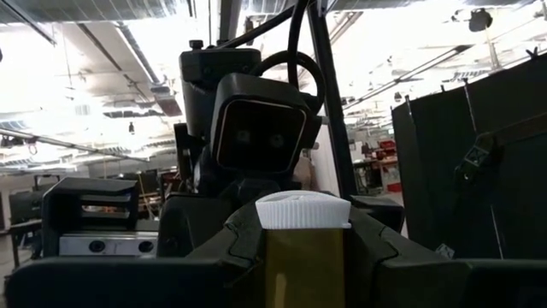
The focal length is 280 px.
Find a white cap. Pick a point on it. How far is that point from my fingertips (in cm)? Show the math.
Where the fingertips would meet: at (301, 204), depth: about 11.0 cm
White cap: at (293, 209), depth: about 7.4 cm
Ahead = object depth - fingertip depth = 7.4 - 11.0 = -3.6 cm
Right of the fingertips: about -0.5 cm
Down from the fingertips: about -0.5 cm
Straight-line distance = sqrt(ahead^2 + right^2 + down^2) = sqrt((-3.6)^2 + (-0.5)^2 + (-0.5)^2) = 3.7 cm
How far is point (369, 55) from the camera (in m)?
4.174
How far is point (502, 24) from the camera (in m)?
3.764
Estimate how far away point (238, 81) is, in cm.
13.7
